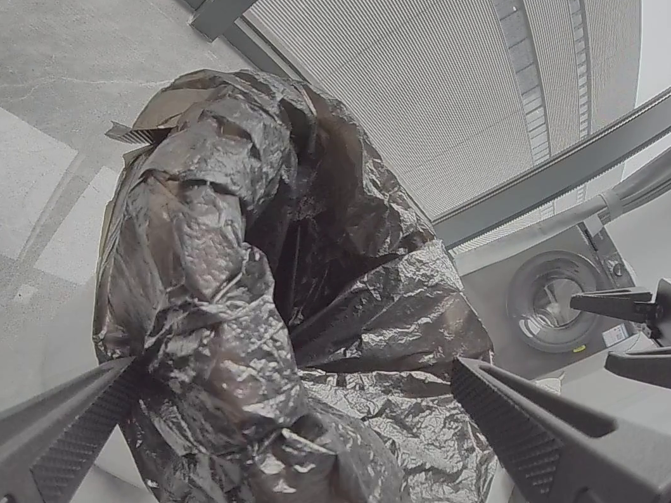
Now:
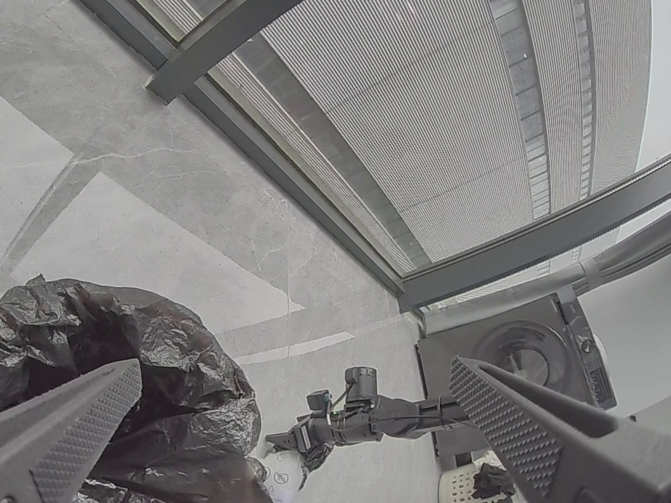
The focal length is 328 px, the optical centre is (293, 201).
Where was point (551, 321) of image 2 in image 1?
[582, 249]
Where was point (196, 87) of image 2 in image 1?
[236, 27]
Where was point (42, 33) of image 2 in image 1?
out of view
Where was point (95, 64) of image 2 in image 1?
[140, 0]
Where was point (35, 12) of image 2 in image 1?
out of view
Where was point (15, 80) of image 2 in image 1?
[69, 4]
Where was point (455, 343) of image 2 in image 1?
[490, 280]
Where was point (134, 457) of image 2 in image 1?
[340, 327]
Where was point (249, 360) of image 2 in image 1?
hidden
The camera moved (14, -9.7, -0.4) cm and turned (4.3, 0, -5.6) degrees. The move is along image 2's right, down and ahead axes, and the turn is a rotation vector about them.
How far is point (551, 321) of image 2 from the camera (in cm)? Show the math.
Match in image 1: (582, 249)
Lens distortion: too large to triangulate
Depth by eye ≈ 118.2 cm
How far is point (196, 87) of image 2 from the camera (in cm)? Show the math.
Match in image 1: (236, 27)
Lens distortion: too large to triangulate
Depth by eye ≈ 76.2 cm
